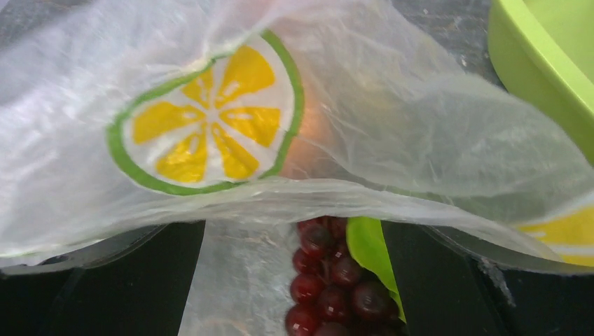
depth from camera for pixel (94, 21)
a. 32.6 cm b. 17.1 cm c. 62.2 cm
a.
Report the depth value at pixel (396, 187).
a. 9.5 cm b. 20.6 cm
b.
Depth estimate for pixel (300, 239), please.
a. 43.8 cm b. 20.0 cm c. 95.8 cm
b.
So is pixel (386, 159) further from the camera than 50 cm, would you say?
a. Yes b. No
b.
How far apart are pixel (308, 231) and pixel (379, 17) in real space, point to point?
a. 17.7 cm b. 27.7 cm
a.
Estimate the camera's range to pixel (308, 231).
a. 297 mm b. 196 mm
b.
